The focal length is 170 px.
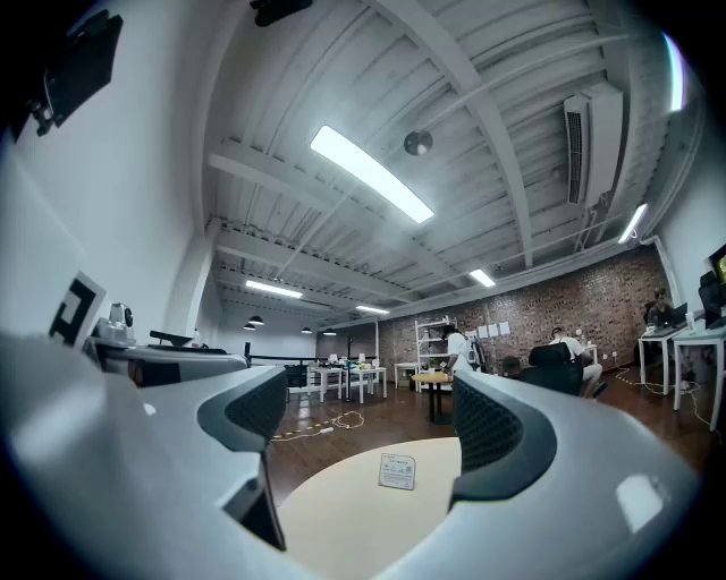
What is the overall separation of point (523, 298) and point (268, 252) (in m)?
5.266

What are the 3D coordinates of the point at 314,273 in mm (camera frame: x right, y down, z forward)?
(-956, -266, 3087)

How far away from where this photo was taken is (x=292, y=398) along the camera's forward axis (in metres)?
3.377

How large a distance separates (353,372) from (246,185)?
12.790 feet

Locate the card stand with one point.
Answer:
(397,471)

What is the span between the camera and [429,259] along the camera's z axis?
2.923 meters

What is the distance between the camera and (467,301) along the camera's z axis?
13.525 ft

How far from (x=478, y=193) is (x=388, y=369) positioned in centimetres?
550.6

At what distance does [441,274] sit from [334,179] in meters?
2.573

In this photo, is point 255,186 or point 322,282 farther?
point 322,282

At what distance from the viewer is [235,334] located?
5.315 meters

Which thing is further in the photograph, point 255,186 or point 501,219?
point 501,219

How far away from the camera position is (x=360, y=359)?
387.6cm

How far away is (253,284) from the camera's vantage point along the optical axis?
10.019ft

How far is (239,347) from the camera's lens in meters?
5.258

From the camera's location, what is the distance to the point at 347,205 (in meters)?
1.857

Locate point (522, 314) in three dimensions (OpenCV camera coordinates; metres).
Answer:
(3.483, 0.593, 3.041)

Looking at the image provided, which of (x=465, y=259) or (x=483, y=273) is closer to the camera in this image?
(x=483, y=273)
